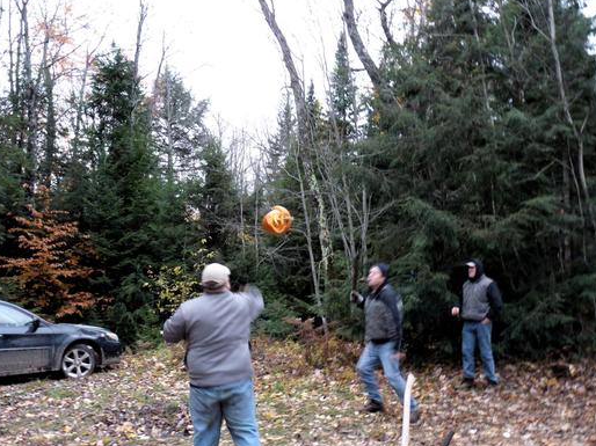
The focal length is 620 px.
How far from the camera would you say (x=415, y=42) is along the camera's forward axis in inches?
449

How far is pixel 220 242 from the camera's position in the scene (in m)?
22.4

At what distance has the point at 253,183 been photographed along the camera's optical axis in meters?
26.7

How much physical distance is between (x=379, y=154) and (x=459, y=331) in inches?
132

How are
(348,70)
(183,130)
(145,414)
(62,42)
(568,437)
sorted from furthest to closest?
1. (183,130)
2. (62,42)
3. (348,70)
4. (145,414)
5. (568,437)

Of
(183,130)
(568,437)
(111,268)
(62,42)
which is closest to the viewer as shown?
(568,437)

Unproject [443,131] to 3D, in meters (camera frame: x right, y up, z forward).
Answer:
(2.35, 1.48, 10.08)

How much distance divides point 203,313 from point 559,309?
691cm

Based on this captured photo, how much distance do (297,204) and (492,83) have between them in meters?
9.40

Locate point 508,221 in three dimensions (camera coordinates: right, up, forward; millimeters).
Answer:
(3120, 16, 9258)

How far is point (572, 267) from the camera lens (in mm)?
9948

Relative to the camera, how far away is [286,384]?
34.1 ft

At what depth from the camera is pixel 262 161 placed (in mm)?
26326

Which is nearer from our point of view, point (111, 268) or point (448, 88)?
point (448, 88)

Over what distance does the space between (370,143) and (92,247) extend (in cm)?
1169

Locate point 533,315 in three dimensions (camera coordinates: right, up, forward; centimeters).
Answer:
(356, -140, 943)

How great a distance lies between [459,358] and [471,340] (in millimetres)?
1865

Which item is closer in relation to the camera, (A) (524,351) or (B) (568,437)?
(B) (568,437)

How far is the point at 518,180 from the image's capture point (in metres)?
9.90

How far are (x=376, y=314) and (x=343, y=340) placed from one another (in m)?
4.72

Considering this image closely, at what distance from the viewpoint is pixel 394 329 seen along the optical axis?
7411mm

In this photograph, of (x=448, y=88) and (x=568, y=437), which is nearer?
(x=568, y=437)

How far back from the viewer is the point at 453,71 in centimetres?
1094
